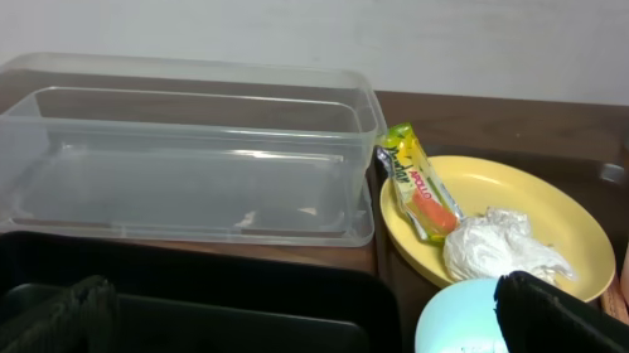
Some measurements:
Prompt: The light blue bowl at (456, 324) lands on which side, left or right, if the image is flipped side-to-side?
A. right
B. left
Response: B. left

Prompt: Does hugging the left side of the frame give more or less clearance from the light blue bowl at (456, 324) than hugging the right side?
A. less
B. more
Response: B. more

